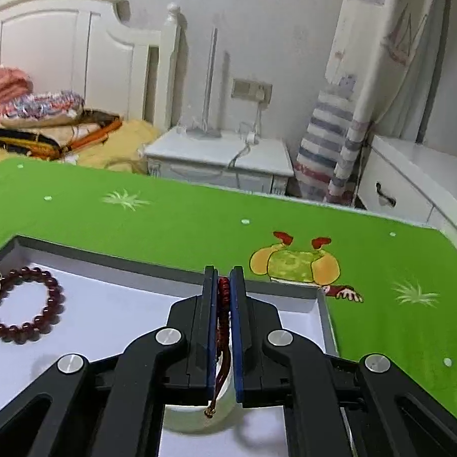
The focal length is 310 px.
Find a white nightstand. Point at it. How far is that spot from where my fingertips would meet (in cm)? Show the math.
Where the fingertips would meet: at (224, 286), depth ~ 12.9 cm
White nightstand: at (262, 169), depth ~ 104.1 cm
Forward = object depth - fingertip depth = 104.1 - 12.9 = 91.2 cm
Right of the fingertips ~ 13.6 cm
Down from the fingertips ~ -14.2 cm
Total distance = sqrt(forward**2 + right**2 + down**2) = sqrt(91.2**2 + 13.6**2 + (-14.2)**2) = 93.3 cm
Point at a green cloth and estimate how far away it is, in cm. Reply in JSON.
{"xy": [427, 312], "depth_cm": 26.6}
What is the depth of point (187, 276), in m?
0.25
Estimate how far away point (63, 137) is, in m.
1.00
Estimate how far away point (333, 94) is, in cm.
100.3
